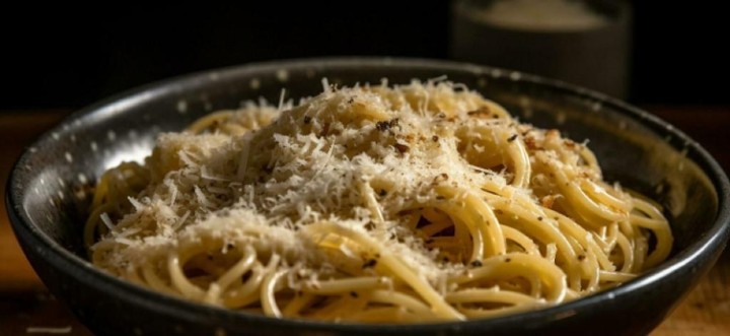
The bowl interior at pixel 210,91 length?
Answer:
21.1 cm.
What distance separates the bowl interior at pixel 210,91 from the camera?
Answer:
54.1 cm.
Next: overall length of the spaghetti at pixel 372,211.
Answer:
15.3 cm.
